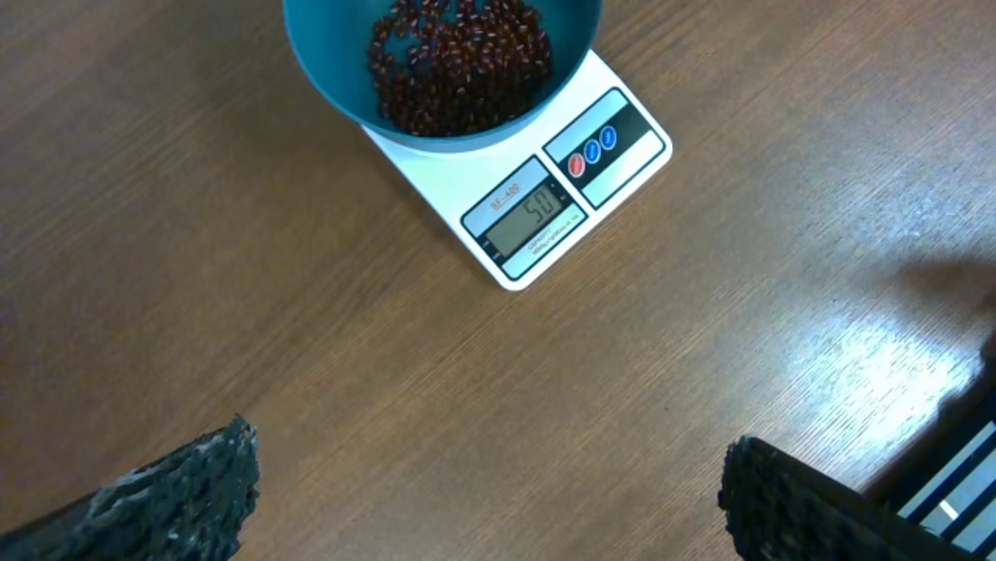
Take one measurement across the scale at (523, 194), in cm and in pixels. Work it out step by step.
Actual size ≈ 15.3 cm
Opposite edges: (439, 214), (608, 66)
Size in the image = √((608 - 439)² + (214 - 66)²) = 225 px
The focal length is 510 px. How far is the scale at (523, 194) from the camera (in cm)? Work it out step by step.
Depth = focal length · actual size / size in the image = 510 · 15.3 / 225 = 34.7 cm
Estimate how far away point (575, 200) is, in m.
0.34
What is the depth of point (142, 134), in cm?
36.4
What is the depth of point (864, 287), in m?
0.35
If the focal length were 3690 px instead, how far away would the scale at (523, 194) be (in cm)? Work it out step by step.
Depth = focal length · actual size / size in the image = 3690 · 15.3 / 225 = 250.9 cm
